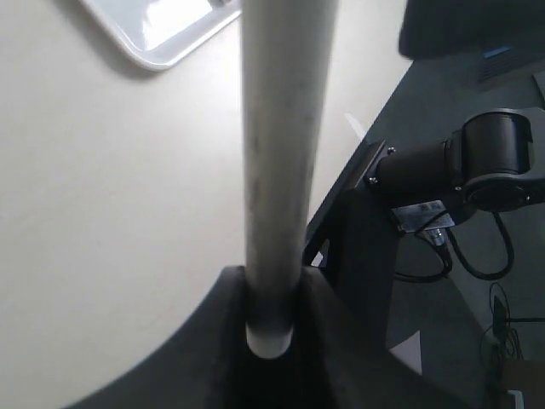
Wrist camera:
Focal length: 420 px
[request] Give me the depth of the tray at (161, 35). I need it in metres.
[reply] 0.369 meters
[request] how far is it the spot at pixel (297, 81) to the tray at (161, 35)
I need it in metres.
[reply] 0.342 meters
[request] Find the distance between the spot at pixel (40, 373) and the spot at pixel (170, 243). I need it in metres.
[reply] 0.117 meters
